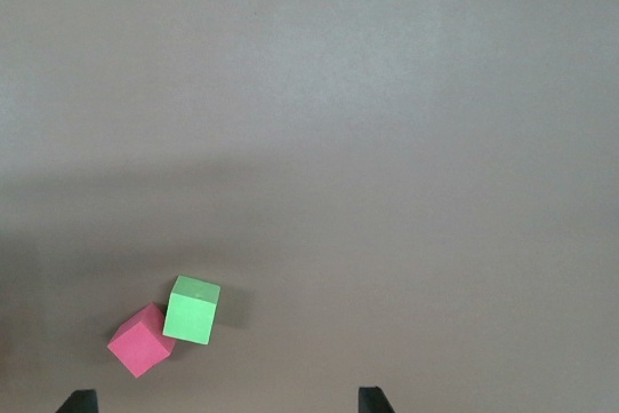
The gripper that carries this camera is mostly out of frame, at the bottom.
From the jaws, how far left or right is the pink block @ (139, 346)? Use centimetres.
left: 13.8 centimeters
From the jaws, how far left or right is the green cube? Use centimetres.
left: 6.6 centimeters
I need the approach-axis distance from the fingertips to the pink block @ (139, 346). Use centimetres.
39.3 centimeters
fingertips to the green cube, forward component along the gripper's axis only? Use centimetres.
38.3 centimeters
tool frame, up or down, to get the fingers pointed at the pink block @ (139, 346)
down
